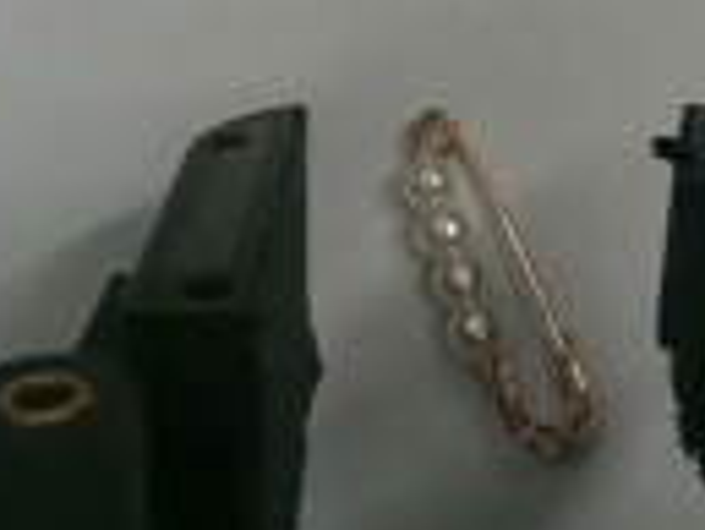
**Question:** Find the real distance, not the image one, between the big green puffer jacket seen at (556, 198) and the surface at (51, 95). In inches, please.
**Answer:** not in view

